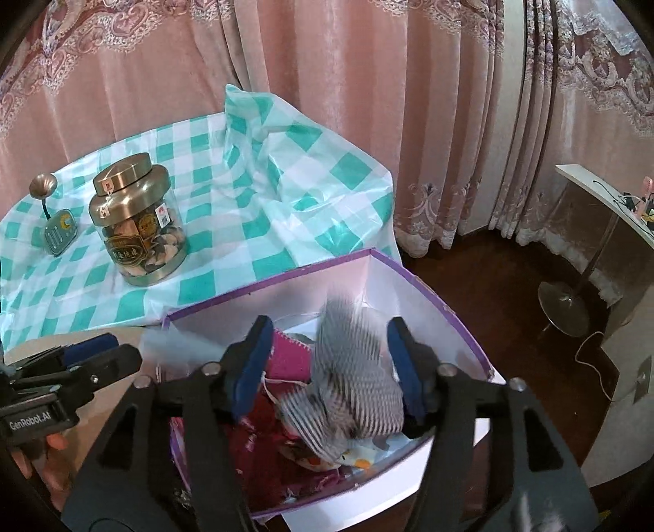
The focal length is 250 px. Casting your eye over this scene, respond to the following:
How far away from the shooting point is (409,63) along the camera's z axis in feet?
1.98

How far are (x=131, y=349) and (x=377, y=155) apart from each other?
0.80 metres

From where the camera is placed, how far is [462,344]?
0.25m

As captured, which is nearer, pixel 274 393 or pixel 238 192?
pixel 274 393

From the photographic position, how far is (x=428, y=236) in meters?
1.09

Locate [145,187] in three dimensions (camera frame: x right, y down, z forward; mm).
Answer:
(-235, -87, 248)

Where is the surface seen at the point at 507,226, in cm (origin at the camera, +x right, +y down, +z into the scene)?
(111.9, -18.1, 129.9)

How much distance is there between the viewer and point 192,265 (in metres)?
0.34

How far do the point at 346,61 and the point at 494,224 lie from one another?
4.479 ft

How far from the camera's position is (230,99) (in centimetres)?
40.7

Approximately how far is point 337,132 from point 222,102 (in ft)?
1.22

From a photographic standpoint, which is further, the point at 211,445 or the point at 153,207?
the point at 153,207

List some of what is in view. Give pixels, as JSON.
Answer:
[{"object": "nearly filled purple box", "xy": [429, 286]}]

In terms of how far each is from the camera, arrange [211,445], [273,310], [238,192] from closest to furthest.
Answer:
[211,445], [273,310], [238,192]

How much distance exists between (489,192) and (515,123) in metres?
0.44

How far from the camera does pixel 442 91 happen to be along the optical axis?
673mm

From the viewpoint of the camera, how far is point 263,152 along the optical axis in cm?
46.2

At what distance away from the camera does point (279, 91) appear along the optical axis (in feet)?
1.62
